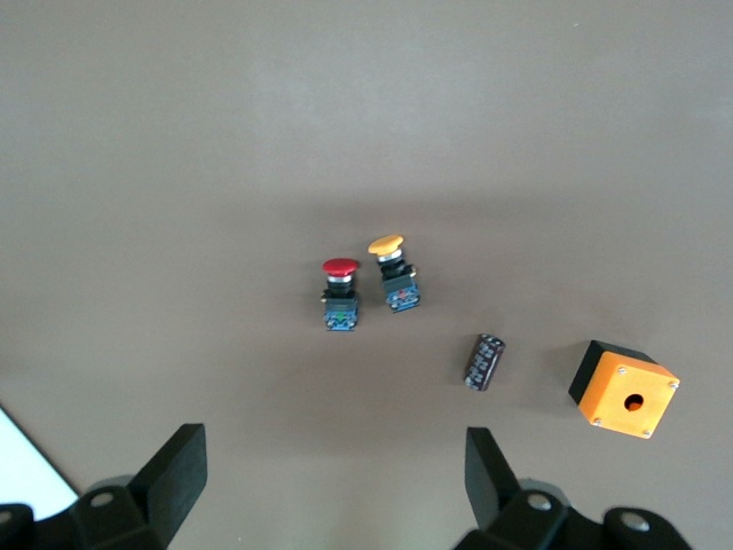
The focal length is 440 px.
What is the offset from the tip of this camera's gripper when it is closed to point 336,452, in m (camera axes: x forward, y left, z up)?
(0.418, 0.033, -0.171)

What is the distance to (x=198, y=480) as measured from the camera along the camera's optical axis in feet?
0.471

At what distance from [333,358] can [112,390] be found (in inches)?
11.52

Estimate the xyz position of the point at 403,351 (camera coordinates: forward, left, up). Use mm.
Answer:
(536, -42, -90)

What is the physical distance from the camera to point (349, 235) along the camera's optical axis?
1.636 ft

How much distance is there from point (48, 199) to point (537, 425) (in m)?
0.644

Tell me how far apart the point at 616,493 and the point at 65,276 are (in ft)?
2.468

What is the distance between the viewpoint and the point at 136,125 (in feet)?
1.551

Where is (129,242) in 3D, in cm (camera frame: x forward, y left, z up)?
(51.0, 27.7, 4.0)

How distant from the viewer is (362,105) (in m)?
0.458

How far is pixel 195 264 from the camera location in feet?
1.689

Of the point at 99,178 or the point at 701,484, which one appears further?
the point at 701,484

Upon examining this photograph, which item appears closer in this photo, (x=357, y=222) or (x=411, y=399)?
(x=357, y=222)

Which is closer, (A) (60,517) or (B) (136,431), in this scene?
(A) (60,517)

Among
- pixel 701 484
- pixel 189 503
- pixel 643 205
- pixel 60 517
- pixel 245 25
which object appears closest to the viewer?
pixel 60 517

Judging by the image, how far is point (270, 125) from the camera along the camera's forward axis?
467 mm

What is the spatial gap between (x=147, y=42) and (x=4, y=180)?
231mm

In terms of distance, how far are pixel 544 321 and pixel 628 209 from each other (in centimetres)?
15.2

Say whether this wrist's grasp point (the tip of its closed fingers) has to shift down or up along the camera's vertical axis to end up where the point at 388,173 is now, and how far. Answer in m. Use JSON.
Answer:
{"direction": "up", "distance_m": 0.171}

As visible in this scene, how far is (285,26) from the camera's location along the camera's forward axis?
1.442 ft

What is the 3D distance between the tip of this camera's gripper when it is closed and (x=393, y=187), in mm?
356

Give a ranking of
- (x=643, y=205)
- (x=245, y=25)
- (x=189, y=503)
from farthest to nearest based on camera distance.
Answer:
(x=643, y=205) → (x=245, y=25) → (x=189, y=503)

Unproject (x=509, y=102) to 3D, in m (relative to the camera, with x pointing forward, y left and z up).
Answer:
(0.452, -0.143, 0.179)

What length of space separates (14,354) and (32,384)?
0.146 ft

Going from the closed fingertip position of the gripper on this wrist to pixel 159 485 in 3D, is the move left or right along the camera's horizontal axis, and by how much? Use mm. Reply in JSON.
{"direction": "left", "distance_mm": 45}

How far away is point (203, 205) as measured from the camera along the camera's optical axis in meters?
0.495

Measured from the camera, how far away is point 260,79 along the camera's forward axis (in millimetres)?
455
